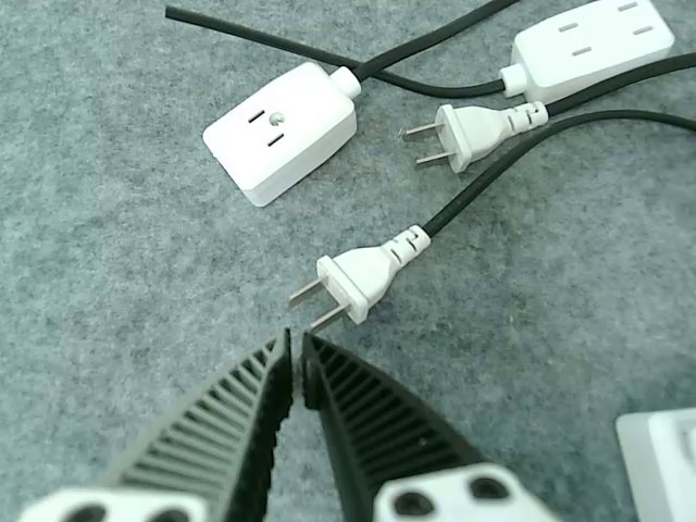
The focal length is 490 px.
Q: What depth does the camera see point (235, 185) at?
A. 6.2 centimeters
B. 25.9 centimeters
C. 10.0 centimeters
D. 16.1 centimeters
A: D
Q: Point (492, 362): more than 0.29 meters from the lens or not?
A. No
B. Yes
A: A
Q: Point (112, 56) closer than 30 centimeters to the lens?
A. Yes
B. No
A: A
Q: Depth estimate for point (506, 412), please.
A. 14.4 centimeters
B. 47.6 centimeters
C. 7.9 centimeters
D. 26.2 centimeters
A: A
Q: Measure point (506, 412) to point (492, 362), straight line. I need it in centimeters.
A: 1.4 centimeters
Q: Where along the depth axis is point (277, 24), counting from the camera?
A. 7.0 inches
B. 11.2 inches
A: A
